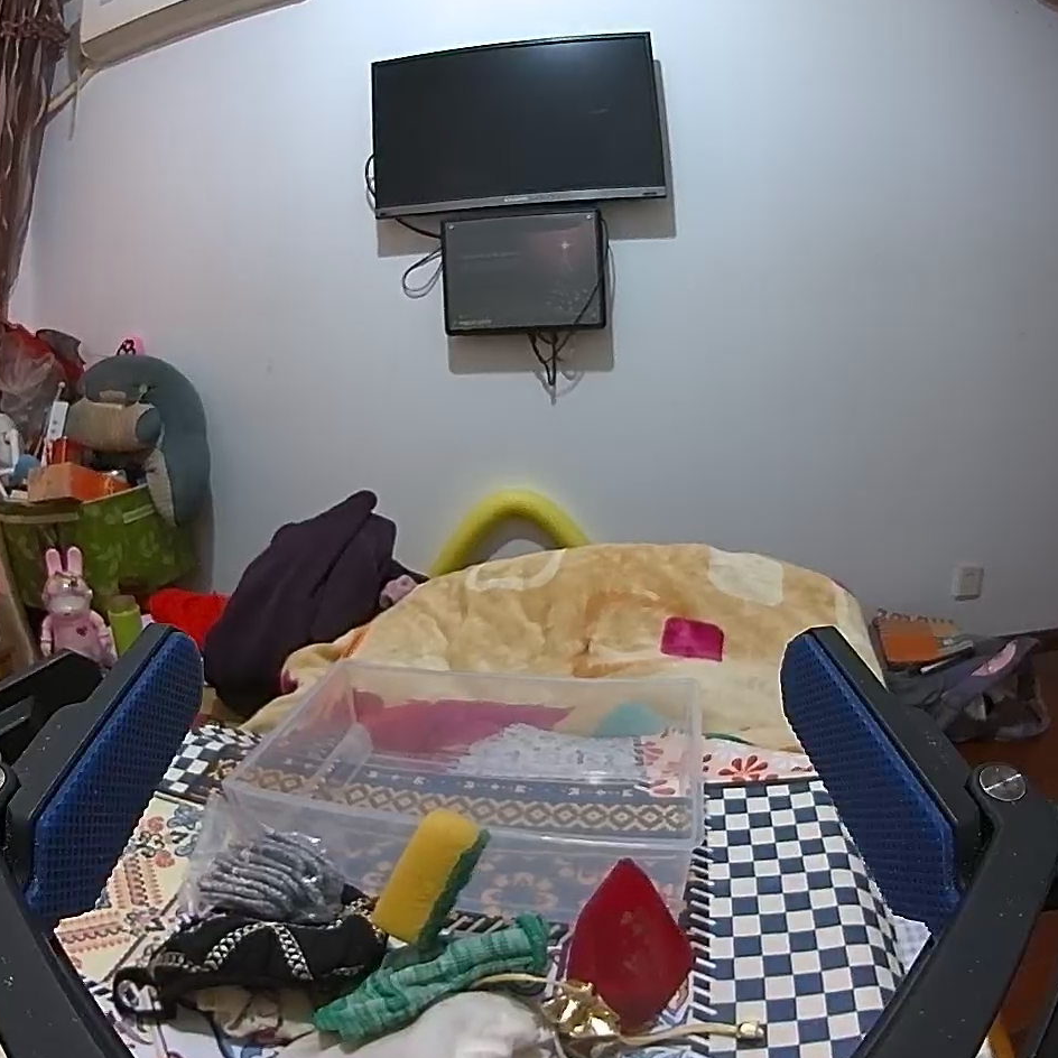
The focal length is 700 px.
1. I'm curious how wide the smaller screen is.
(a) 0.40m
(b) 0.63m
a
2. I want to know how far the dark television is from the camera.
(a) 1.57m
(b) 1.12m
a
